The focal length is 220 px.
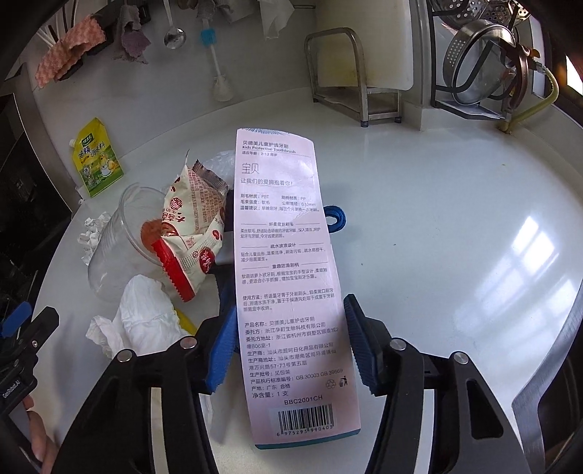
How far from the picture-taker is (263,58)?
1.131ft

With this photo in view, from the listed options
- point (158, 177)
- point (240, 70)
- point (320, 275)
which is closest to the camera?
point (320, 275)

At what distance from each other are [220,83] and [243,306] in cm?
47.2

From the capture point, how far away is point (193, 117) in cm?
40.2

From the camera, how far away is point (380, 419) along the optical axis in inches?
3.39

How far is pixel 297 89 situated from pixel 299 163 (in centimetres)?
41.8

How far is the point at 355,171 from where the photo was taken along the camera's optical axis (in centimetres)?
22.3

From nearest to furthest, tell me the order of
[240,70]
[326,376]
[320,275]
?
[326,376] < [320,275] < [240,70]

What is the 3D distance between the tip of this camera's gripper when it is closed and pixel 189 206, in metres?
0.097

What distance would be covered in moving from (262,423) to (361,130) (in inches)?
14.09

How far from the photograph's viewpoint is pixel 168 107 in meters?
0.363

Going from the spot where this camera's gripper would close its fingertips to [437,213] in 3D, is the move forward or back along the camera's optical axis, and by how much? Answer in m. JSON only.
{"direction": "forward", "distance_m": 0.039}

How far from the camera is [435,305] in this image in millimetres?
120

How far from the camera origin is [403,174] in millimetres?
210

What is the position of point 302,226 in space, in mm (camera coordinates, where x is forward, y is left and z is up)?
(124, -5, 13)

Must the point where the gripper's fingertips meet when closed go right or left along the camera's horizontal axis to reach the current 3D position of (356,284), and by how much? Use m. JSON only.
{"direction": "right", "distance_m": 0.040}

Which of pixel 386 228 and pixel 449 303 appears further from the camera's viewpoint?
pixel 386 228

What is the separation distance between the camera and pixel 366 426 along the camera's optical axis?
0.085m

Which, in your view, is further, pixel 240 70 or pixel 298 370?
pixel 240 70

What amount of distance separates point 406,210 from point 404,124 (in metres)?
0.231

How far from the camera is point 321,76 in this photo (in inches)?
14.26

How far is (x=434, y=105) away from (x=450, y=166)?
13.8cm

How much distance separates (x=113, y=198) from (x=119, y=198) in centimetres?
3.2

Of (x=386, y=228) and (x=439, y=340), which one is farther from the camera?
(x=386, y=228)

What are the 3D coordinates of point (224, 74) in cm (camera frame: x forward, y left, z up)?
(35.1, 14.6, 37.1)

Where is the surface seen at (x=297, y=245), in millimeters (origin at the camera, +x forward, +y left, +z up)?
(119, -2, 2)

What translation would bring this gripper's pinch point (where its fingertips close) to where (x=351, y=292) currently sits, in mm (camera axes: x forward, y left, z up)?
(9, -36, 9)
